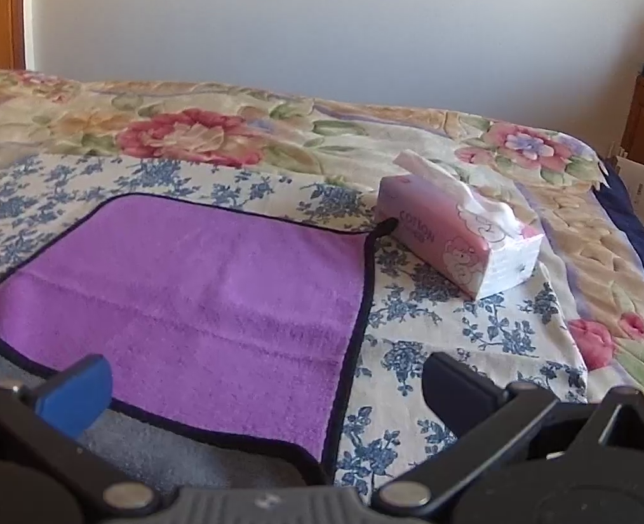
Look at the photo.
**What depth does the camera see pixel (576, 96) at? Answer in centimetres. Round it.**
149

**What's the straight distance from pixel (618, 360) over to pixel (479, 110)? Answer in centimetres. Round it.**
139

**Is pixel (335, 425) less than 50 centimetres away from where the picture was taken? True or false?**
True.

